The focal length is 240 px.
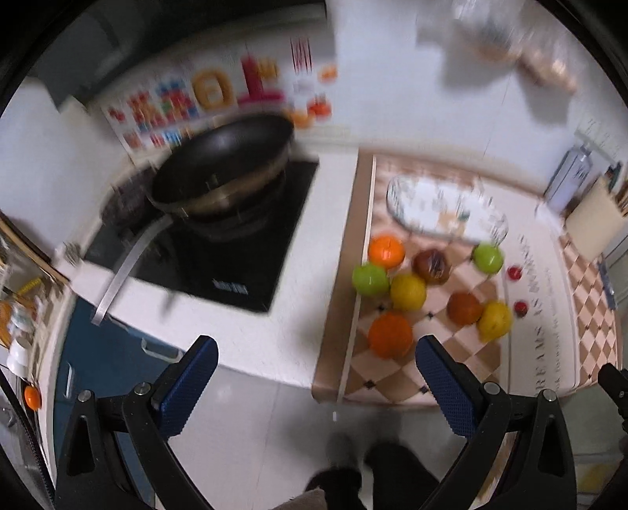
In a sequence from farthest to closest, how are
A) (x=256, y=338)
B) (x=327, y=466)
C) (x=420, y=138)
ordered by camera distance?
(x=327, y=466) → (x=420, y=138) → (x=256, y=338)

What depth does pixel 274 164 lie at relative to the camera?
0.35 m

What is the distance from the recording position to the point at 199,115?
53.5cm

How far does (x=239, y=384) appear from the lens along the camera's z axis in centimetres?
104.1

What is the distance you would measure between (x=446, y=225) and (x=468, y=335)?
0.22 m

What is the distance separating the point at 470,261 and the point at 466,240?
43 millimetres

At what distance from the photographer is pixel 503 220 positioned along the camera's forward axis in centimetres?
39.5

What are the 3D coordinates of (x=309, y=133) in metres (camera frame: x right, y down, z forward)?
(-0.015, -0.344, 0.556)

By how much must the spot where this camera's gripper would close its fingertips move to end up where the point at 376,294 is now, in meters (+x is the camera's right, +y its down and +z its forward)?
(0.090, 0.007, 0.215)

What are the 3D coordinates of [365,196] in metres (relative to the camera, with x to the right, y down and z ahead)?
(0.104, -0.146, 0.483)

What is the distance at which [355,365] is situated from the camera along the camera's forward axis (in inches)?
12.88

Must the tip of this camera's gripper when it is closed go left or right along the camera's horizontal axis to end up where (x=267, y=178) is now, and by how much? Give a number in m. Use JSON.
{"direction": "left", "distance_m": 0.077}

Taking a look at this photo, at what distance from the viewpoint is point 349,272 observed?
401 mm

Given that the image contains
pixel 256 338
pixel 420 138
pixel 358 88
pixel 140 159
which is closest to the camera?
pixel 256 338

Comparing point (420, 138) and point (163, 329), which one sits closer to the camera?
point (163, 329)

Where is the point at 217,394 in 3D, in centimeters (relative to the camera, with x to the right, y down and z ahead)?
(-49.6, 65.1, 102.1)

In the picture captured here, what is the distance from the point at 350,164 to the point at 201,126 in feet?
1.50

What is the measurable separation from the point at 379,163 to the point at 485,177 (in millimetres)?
306

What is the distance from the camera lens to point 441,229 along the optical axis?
0.42 meters

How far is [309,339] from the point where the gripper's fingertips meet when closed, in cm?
23.5

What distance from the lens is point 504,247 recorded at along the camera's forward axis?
393 mm

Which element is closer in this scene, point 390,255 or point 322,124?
point 390,255

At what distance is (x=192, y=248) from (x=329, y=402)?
15.41 inches

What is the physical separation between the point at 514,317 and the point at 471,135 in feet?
1.44

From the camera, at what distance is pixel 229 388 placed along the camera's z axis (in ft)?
3.39

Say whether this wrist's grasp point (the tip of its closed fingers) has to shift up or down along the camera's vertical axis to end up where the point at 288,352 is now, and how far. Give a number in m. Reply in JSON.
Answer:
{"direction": "down", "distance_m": 0.096}

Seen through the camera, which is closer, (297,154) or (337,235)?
(337,235)
